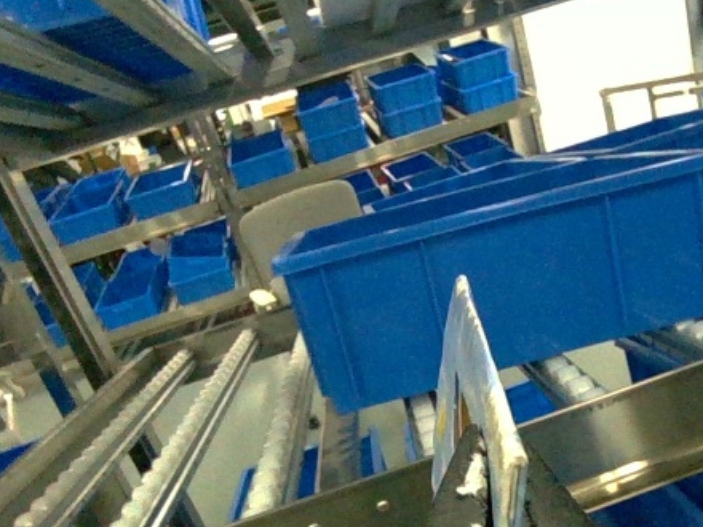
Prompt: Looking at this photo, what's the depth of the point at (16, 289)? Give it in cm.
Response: Looks like 119.1 cm.

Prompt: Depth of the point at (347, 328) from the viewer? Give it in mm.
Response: Depth: 659 mm.

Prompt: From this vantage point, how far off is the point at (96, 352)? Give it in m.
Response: About 1.194 m.

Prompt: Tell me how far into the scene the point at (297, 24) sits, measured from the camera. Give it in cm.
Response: 100.3 cm, roughly.

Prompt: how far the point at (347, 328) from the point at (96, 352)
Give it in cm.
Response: It's about 70.2 cm.

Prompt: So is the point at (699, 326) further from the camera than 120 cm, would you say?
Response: no

